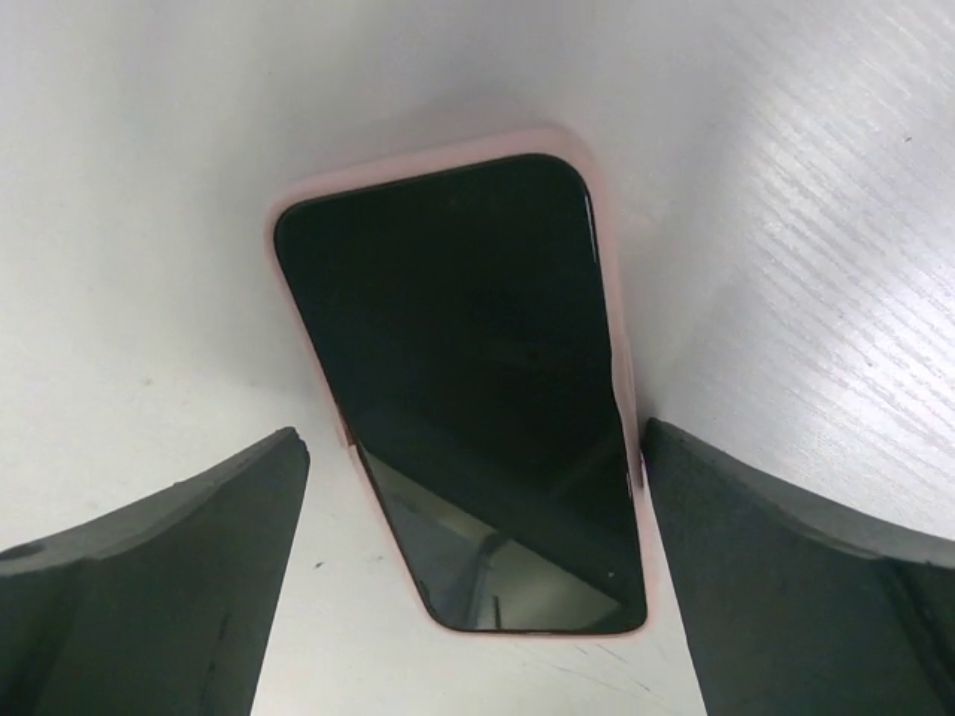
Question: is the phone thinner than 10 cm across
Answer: yes

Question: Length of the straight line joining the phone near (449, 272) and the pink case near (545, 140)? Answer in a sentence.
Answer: The vector from the phone near (449, 272) to the pink case near (545, 140) has a length of 3.2 cm.

